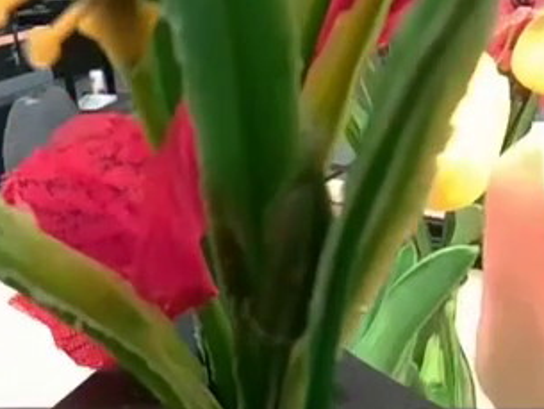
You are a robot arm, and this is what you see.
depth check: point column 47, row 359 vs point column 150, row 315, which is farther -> Point column 47, row 359
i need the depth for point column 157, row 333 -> 7.1 cm
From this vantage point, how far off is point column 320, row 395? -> 6.4 cm
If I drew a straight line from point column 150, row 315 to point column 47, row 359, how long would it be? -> 27.6 cm
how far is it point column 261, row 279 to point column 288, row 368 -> 1.1 cm
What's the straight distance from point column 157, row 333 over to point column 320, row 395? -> 2.1 cm
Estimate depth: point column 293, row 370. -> 6.9 cm
